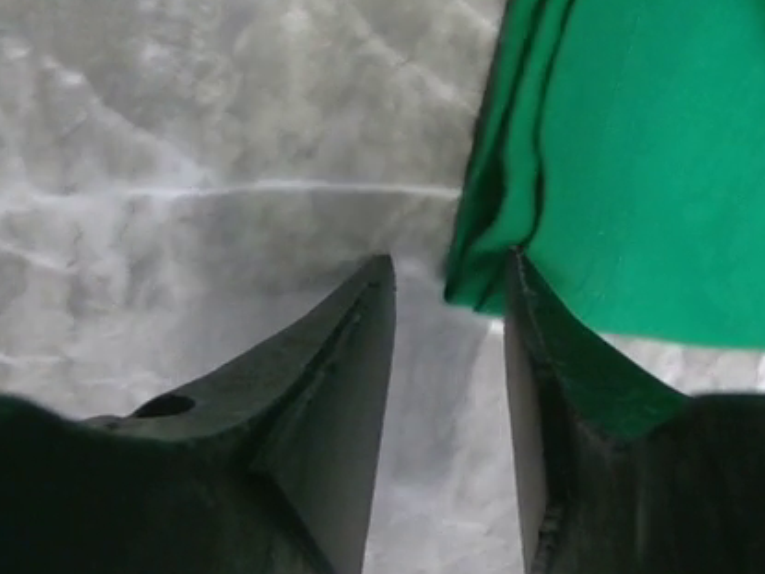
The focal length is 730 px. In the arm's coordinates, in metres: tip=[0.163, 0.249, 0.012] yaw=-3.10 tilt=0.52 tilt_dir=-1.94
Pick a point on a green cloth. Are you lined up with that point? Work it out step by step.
Green cloth: pixel (762, 131)
Spot straight below the gripper: (441, 262)
Error right in the picture ≈ 0.069 m
Error up in the picture ≈ 0.025 m
Picture right, in the arm's axes = (cos(yaw), sin(yaw)) = (cos(-3.10), sin(-3.10)) = (-0.999, -0.042)
Picture up, in the arm's axes = (-sin(yaw), cos(yaw)) = (0.042, -0.999)
Move = error right × picture right + error up × picture up = 0.069 × (-0.999, -0.042) + 0.025 × (0.042, -0.999) = (-0.068, -0.028) m
Target = tip + move = (0.163, 0.249) + (-0.068, -0.028) = (0.095, 0.221) m
Length of the move = √((-0.068)² + (-0.028)²) = 0.074 m
Lined up (within 0.02 m)? 0.074 ≥ 0.02, so no
